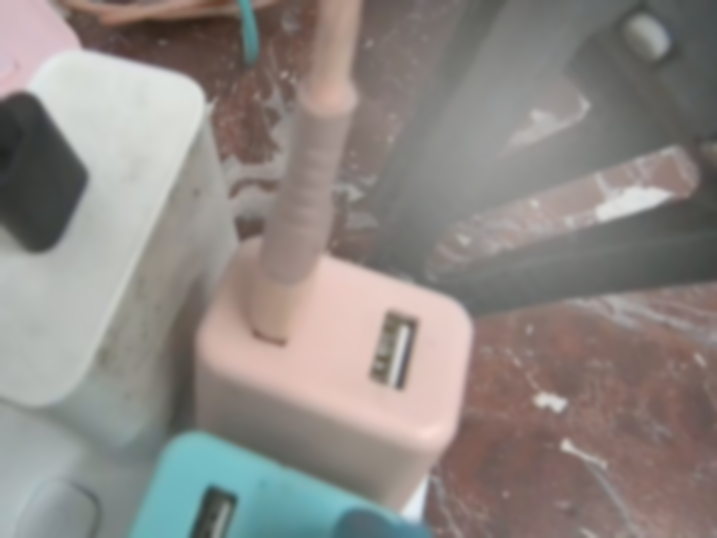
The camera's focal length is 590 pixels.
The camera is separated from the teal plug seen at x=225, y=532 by 8 centimetres.
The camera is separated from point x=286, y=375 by 9 centimetres.
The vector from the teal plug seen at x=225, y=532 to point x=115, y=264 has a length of 4 centimetres.
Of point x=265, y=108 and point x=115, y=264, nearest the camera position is point x=115, y=264.
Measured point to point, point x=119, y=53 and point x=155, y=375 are 16 centimetres apart.
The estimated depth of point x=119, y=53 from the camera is 21 centimetres.
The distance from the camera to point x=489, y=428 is 17 centimetres.
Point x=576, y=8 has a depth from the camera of 10 centimetres.
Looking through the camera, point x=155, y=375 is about 10 centimetres away.
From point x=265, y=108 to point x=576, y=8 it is 13 centimetres.
